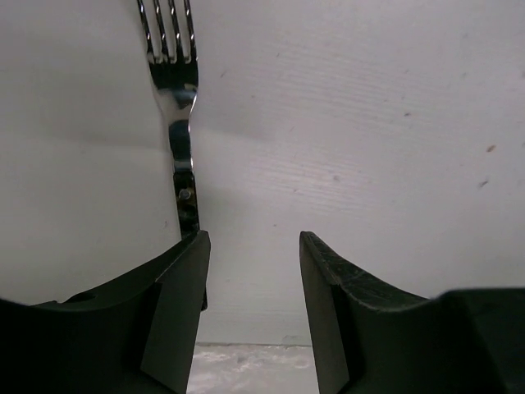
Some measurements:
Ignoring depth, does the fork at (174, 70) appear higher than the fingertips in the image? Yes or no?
yes
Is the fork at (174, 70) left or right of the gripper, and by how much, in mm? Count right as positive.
-41
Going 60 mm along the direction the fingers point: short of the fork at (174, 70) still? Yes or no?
yes
